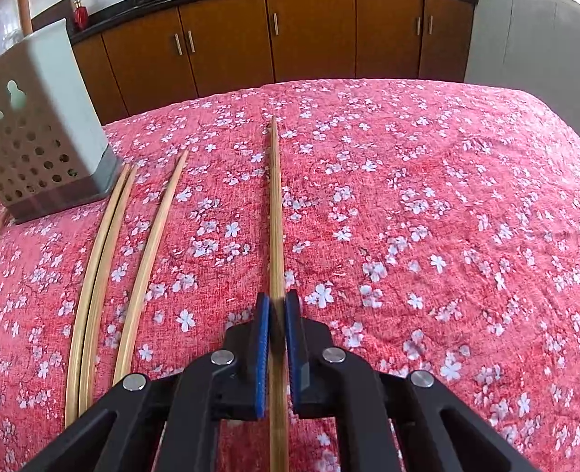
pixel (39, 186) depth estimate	161 millimetres
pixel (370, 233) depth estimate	151 millimetres
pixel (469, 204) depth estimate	162 millimetres
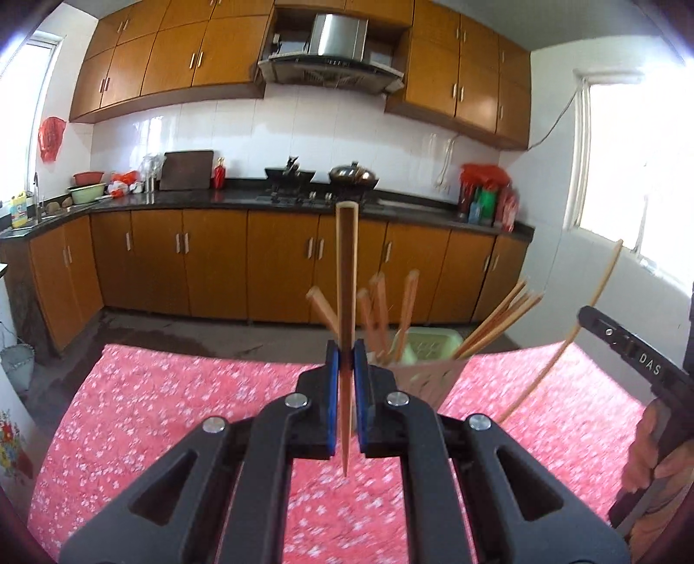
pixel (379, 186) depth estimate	1858 millimetres
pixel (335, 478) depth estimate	255 millimetres
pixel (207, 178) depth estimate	1560 millimetres
